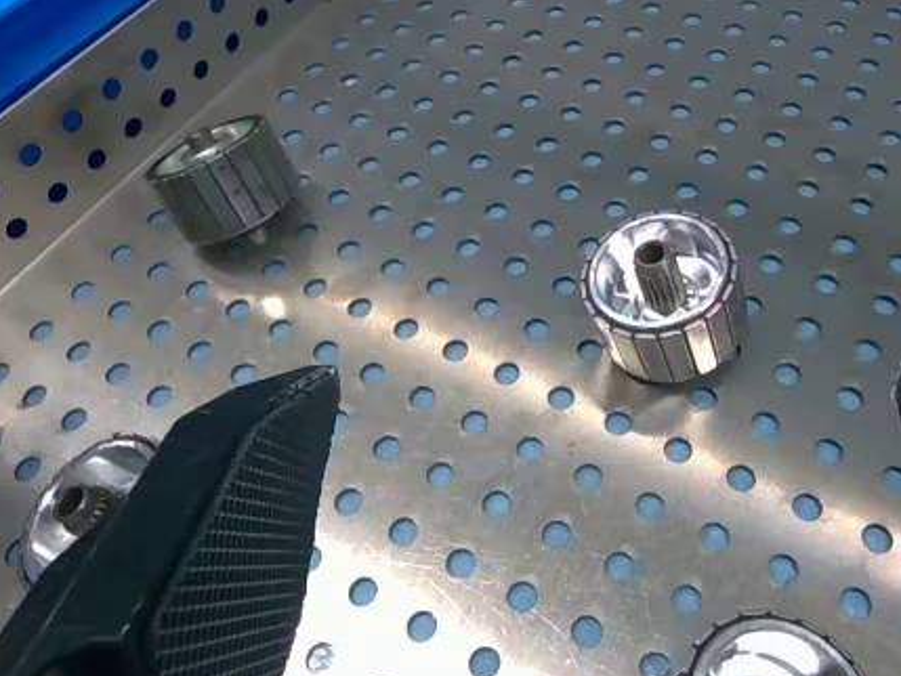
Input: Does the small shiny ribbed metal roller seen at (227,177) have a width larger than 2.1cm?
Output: Yes.
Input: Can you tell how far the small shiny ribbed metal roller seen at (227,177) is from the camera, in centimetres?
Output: 23.6
